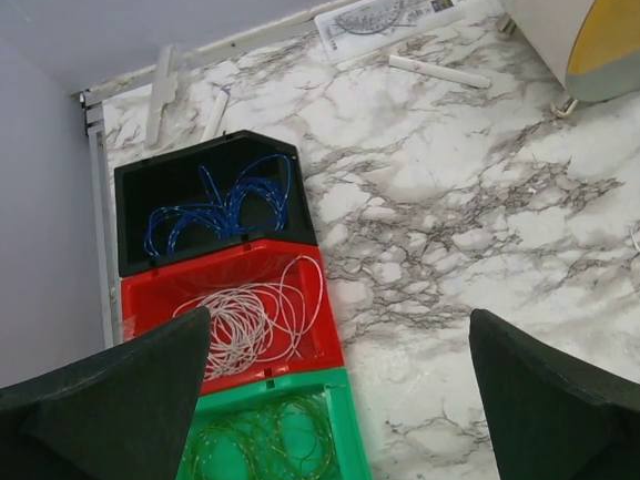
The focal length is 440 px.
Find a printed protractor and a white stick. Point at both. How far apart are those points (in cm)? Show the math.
Printed protractor: pixel (387, 11), depth ≈ 55.1 cm
White stick: pixel (438, 71), depth ≈ 51.0 cm
Gap across the image ≈ 11.1 cm
Depth gap = 55.1 − 51.0 = 4.1 cm
Straight-line distance = √(gap across the image² + depth gap²) = √(11.1² + 4.1²) = 11.8 cm
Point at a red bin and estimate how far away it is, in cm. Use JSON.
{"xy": [222, 259], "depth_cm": 38.9}
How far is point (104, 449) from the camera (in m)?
0.09
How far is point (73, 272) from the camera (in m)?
0.50
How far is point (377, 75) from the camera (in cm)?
52.5
